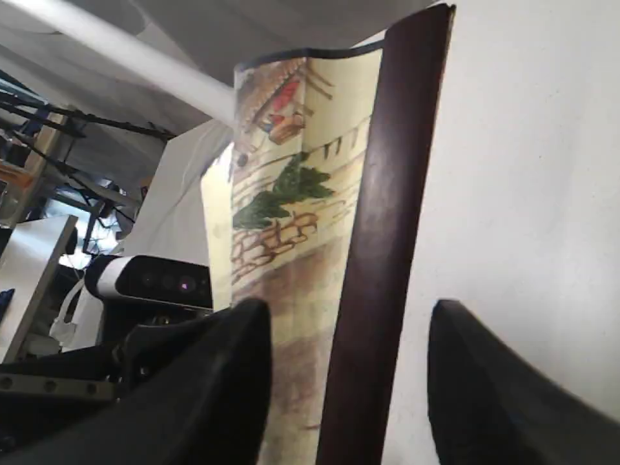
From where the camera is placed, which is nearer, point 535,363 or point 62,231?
point 535,363

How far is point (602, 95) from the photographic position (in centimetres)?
27.7

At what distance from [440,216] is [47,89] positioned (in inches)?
115.48

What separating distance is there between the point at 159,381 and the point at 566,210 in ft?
0.781

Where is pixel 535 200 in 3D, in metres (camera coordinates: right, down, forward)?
(0.114, -0.016, 0.290)

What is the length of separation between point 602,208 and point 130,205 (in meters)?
3.266

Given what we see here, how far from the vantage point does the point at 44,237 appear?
1830mm

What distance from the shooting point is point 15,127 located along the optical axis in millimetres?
3140

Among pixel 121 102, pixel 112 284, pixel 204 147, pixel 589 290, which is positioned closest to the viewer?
pixel 589 290

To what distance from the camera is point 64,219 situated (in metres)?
1.646

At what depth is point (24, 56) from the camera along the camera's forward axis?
266.6 cm

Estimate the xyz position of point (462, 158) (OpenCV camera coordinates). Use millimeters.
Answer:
(93, -45, 349)

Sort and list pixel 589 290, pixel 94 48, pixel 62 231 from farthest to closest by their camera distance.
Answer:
pixel 62 231, pixel 94 48, pixel 589 290

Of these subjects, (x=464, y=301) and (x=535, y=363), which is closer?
(x=535, y=363)

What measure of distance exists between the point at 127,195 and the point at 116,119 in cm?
53.3

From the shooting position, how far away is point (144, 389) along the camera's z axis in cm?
8.1

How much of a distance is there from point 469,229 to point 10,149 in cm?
335.7

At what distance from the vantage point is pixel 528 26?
0.341 metres

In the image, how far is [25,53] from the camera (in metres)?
2.641

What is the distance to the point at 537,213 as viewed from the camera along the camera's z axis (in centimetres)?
28.6

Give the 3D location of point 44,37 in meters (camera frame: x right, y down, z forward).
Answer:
(-1.111, -0.821, 2.497)

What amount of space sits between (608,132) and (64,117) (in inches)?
120.36

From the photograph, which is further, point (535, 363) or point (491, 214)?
point (491, 214)
